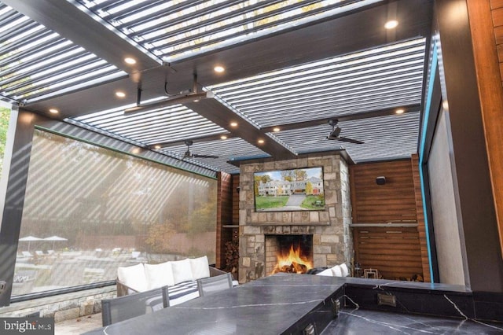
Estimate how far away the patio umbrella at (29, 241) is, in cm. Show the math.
Edge pixels: (27, 250), (42, 238)
Actual size ≈ 25.3 cm
Apparent size = √((42 − 27)² + (250 − 238)²) = 19 px
Focal length ≈ 300 px
Distance = focal length × actual size ÷ apparent size = 300 × 25.3 ÷ 19 = 399.5 cm
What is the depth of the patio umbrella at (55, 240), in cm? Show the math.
Edge pixels: (52, 248), (67, 238)
Actual size ≈ 26.1 cm
Apparent size = √((67 − 52)² + (248 − 238)²) = 18 px
Distance = focal length × actual size ÷ apparent size = 300 × 26.1 ÷ 18 = 435.0 cm
